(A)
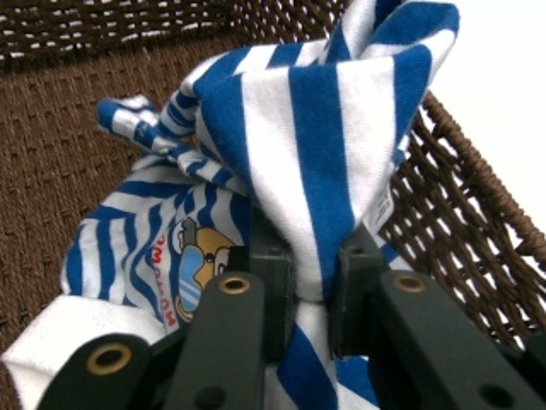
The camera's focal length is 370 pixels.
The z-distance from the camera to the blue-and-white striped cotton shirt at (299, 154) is 8 centimetres.
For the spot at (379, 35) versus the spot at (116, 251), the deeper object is the spot at (116, 251).
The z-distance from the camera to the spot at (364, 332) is 8 centimetres.
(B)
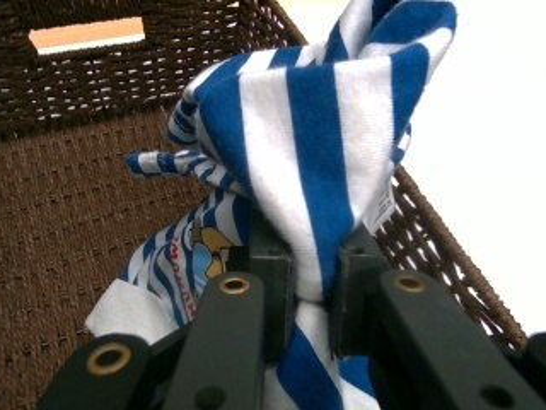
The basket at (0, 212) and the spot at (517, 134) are 50 centimetres apart.
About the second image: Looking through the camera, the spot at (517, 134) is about 41 centimetres away.
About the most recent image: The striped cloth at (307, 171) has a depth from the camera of 8 centimetres.
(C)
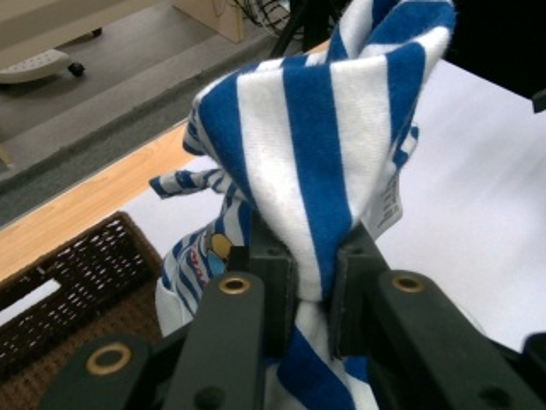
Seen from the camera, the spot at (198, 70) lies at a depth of 170 centimetres.
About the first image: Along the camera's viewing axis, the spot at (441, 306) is 7 centimetres out.
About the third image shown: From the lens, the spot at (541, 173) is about 52 centimetres away.
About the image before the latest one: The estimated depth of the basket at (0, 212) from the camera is 26 centimetres.
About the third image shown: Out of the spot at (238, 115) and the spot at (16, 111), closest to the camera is the spot at (238, 115).
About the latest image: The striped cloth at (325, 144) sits 8 centimetres from the camera.
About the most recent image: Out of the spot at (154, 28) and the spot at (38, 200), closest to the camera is the spot at (38, 200).
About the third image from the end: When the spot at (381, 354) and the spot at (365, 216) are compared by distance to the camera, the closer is the spot at (381, 354).
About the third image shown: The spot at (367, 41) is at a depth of 9 centimetres.
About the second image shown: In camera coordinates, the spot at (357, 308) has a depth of 8 centimetres.
